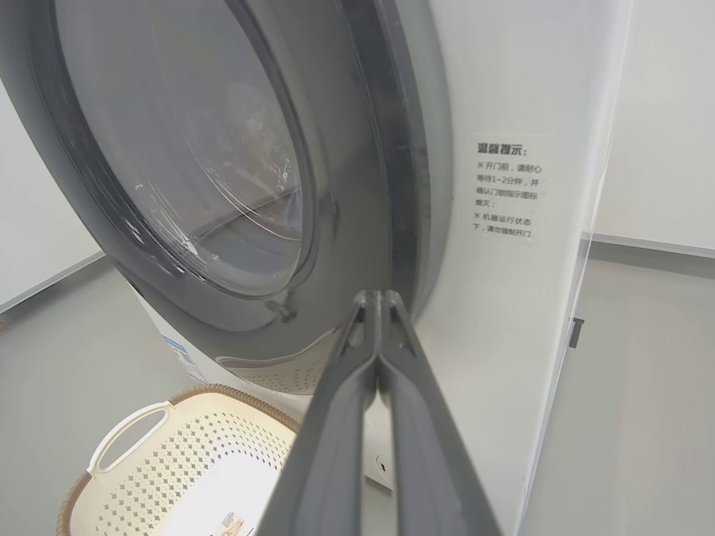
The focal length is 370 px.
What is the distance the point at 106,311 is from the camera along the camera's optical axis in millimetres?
988

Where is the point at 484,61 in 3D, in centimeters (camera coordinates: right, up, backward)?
(5.6, 9.1, -16.6)

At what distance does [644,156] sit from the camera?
2.256 feet

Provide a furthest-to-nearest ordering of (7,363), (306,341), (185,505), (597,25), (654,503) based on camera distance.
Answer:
1. (7,363)
2. (185,505)
3. (654,503)
4. (306,341)
5. (597,25)

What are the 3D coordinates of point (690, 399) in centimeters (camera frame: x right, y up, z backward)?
(50.2, -19.7, -51.6)

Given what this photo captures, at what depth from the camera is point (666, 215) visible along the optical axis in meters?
0.714

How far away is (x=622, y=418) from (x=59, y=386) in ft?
3.482

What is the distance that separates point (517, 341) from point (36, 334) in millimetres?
1196

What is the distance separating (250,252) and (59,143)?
24.2 centimetres

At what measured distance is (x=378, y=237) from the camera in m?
0.197

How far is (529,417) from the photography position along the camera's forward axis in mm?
262

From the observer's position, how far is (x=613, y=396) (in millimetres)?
542

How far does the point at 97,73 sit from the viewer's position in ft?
1.192

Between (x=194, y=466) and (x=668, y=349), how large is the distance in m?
0.791

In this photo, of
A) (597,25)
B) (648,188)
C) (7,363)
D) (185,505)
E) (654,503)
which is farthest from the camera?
(7,363)

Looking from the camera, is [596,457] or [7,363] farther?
[7,363]

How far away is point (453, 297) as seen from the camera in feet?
0.787

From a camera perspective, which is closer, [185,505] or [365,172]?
[365,172]

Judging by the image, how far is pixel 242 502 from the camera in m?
0.484

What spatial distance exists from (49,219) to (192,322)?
42.53 inches

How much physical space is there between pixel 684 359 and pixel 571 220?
61.6 centimetres

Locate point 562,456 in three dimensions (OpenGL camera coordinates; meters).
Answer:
(0.283, -0.260, -0.478)

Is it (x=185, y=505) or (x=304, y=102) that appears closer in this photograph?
(x=304, y=102)
